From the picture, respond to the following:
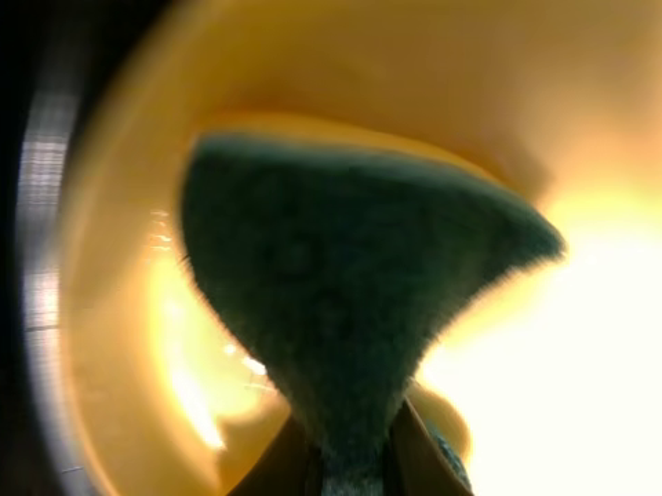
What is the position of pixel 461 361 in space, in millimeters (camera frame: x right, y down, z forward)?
(31, 27, 106)

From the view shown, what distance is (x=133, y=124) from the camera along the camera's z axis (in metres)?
0.08

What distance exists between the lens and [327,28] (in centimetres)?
7.8

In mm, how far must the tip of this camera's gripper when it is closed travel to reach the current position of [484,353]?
36

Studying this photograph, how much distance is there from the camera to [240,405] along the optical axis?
10.9 cm

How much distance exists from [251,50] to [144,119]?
2.3 cm

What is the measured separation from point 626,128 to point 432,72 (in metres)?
0.04

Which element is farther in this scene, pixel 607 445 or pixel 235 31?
pixel 607 445

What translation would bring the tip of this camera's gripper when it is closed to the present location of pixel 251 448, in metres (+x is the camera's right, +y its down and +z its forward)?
(-0.023, 0.016, 0.017)

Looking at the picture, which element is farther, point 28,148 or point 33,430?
point 33,430

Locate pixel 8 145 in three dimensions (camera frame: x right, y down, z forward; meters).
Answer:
(-0.057, -0.018, 0.082)

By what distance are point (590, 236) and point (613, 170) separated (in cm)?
1.5

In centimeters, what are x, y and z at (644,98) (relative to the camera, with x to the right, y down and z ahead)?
(6.0, -2.9, 8.2)

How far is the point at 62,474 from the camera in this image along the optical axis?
109 millimetres

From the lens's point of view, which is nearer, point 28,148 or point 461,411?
point 28,148

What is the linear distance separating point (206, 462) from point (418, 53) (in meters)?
0.11

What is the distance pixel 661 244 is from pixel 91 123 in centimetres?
11.8

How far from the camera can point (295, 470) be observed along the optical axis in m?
0.06

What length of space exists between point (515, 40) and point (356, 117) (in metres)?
0.03

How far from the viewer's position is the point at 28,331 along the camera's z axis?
3.75 inches

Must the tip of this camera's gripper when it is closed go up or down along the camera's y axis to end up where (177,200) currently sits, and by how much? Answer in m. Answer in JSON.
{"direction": "up", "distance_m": 0.043}

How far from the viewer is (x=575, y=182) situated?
0.09 m

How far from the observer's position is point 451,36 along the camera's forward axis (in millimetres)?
79

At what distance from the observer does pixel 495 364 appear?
0.351 ft

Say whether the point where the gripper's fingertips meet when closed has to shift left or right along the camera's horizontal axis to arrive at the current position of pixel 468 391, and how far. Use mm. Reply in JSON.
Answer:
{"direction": "right", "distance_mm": 31}
